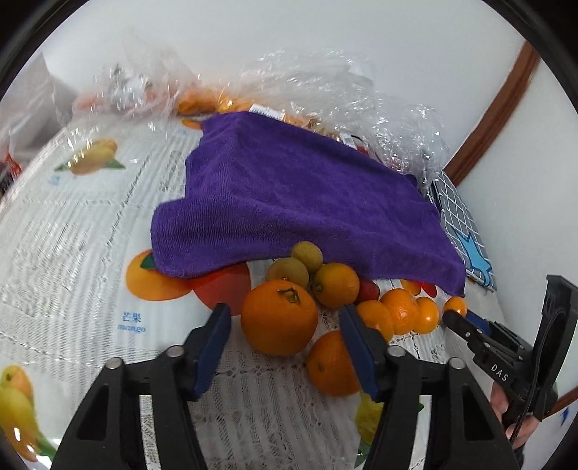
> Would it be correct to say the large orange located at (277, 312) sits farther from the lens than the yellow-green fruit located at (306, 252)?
No.
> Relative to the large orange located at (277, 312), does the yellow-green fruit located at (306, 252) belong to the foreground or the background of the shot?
The background.
